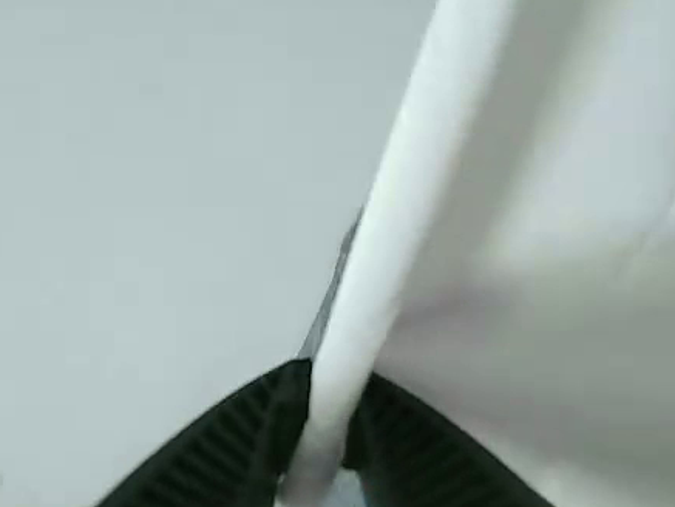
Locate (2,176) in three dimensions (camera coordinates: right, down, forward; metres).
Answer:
(-0.197, -0.045, 0.418)

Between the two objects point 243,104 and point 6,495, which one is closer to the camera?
point 243,104

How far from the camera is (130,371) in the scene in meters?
0.494

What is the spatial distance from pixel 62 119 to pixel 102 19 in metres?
0.063

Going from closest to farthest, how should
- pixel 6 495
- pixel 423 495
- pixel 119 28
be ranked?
pixel 423 495
pixel 119 28
pixel 6 495

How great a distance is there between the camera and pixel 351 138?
0.463m

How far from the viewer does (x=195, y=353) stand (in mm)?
503

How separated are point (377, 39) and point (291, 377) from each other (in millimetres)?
370

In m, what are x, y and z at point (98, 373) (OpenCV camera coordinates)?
(-0.166, 0.083, 0.489)

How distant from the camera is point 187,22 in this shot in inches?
15.96

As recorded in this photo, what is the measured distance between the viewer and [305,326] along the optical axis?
52.2 centimetres

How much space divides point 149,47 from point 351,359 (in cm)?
34.5

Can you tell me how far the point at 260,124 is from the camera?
0.442 m

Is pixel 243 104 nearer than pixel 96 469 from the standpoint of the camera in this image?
Yes

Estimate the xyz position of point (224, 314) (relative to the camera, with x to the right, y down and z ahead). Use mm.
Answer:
(-80, 43, 496)

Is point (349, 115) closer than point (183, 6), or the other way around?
point (183, 6)

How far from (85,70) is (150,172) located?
70 mm

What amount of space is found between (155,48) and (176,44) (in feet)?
0.041

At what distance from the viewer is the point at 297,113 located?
445 mm

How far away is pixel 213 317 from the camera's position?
0.495m

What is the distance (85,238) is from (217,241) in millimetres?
82

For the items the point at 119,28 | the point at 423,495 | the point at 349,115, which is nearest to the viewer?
the point at 423,495

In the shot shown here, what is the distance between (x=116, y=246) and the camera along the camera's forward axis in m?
0.454
